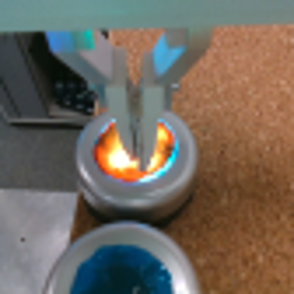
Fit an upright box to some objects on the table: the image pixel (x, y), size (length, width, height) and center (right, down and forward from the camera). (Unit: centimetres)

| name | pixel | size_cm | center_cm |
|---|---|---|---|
| silver round container | [117, 201] | [6.3, 5.6, 3.8] | [-0.5, 1.6, 20.6] |

